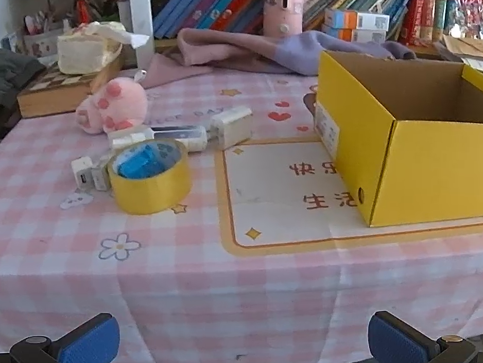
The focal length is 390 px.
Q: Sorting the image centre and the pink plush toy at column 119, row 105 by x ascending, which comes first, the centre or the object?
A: The object.
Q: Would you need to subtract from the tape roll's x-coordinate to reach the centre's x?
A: No.
